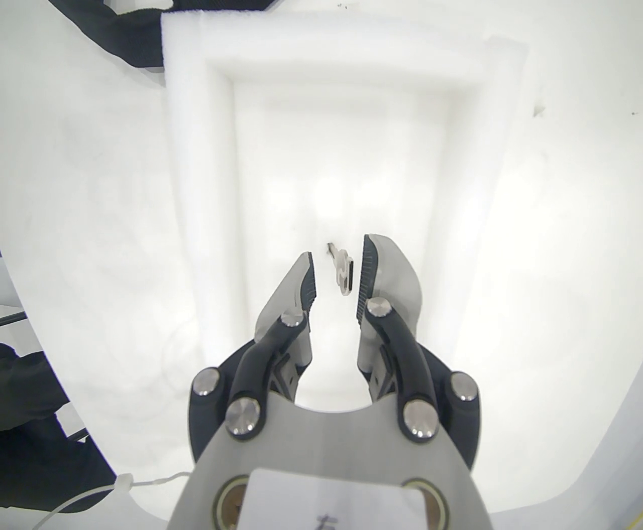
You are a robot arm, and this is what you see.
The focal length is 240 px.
<question>From the camera, how far is the point at [128, 85]?</question>
<answer>0.150m.</answer>
<question>distance camera the point at [188, 191]</question>
<answer>0.164m.</answer>
<question>Give the depth of the point at [107, 127] relative to the camera.</question>
<answer>0.155m.</answer>
<question>Find the distance between the point at [150, 225] and the camera.</question>
<answer>0.180m.</answer>
<question>What is the distance between the camera and the point at [363, 117]?</question>
<answer>0.168m.</answer>
